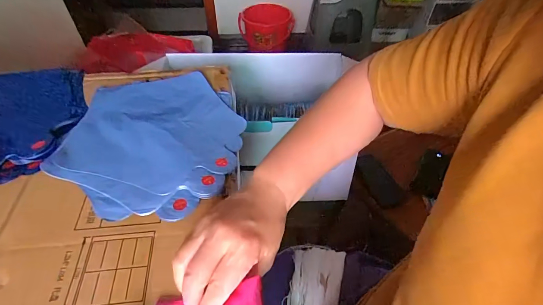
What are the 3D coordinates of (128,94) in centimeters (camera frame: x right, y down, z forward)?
(-22.8, -9.3, 47.4)

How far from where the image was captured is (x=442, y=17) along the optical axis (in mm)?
2235

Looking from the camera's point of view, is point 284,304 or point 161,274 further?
point 284,304

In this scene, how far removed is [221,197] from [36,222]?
20.1cm

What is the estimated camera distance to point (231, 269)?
9.42 inches

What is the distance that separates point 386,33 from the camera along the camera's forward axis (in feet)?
7.322

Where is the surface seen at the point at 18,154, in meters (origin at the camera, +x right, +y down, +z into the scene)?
(-0.318, 0.003, 0.372)

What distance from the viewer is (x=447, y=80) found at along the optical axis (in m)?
0.248

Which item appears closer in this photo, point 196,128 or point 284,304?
point 196,128

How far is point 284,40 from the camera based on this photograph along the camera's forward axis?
7.030 feet

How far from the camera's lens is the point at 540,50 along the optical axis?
17.7 cm

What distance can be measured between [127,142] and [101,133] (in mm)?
46

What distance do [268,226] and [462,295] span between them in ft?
0.476

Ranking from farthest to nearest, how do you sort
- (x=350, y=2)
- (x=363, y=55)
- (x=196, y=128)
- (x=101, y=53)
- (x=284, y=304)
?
(x=363, y=55) → (x=350, y=2) → (x=101, y=53) → (x=284, y=304) → (x=196, y=128)

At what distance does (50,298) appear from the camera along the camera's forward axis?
0.275 meters

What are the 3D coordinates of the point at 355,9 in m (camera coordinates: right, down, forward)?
(0.546, -0.926, 1.921)

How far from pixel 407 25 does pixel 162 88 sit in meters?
2.274

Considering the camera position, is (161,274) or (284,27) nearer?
(161,274)

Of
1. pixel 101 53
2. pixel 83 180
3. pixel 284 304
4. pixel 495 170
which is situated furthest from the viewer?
pixel 101 53

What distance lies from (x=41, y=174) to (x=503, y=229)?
1.501 feet

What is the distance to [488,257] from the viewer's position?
16.9cm

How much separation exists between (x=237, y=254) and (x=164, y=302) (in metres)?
0.095

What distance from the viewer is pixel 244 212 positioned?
0.866 ft
